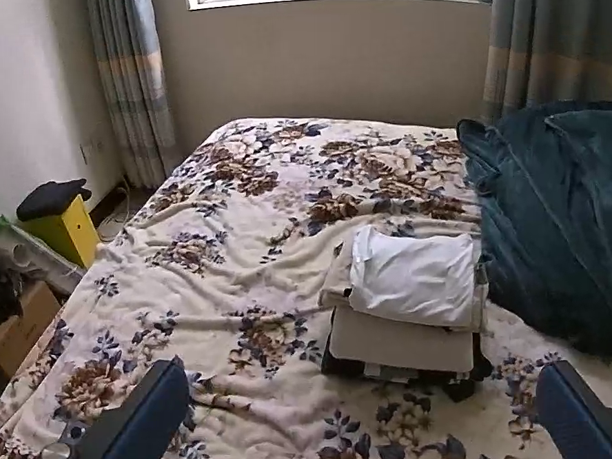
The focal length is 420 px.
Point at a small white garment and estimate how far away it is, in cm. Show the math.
Position in the image: (400, 279)
Edges: (350, 270), (475, 282)
Apparent span = √((475 - 350)² + (282 - 270)²) = 126 px
Real span ≈ 22.0 cm
Depth = focal length × real span / apparent span = 420 × 22.0 / 126 = 73.3 cm
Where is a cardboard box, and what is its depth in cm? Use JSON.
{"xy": [10, 341], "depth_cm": 110.8}
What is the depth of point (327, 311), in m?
0.896
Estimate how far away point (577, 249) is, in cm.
84.2
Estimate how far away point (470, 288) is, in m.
0.711
